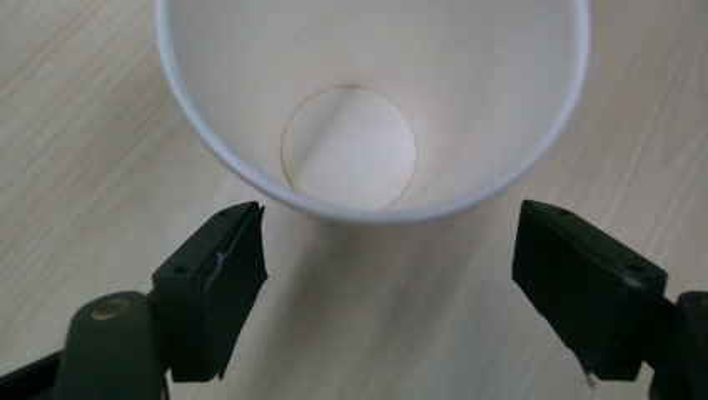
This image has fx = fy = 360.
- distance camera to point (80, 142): 145 mm
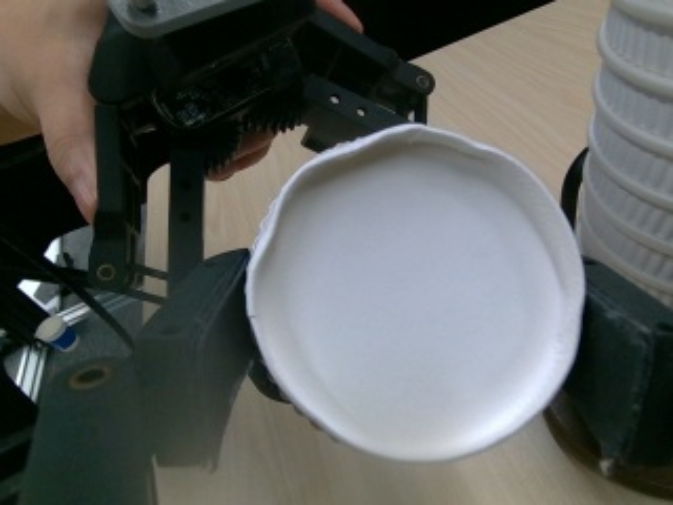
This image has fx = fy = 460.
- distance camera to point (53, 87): 161 mm
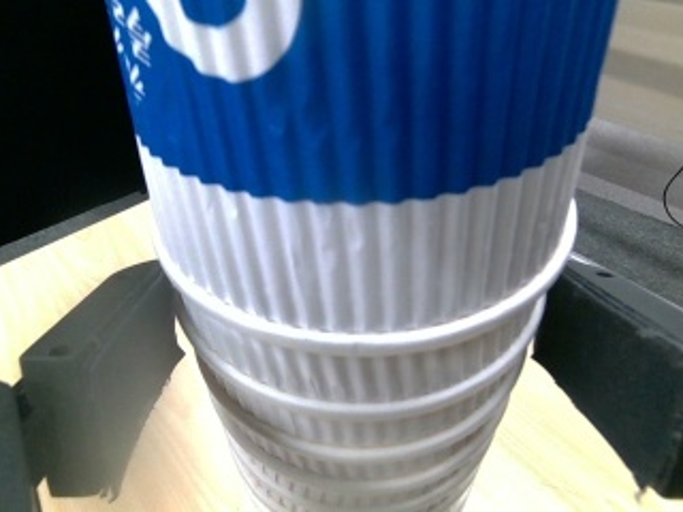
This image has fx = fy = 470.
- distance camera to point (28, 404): 60 mm
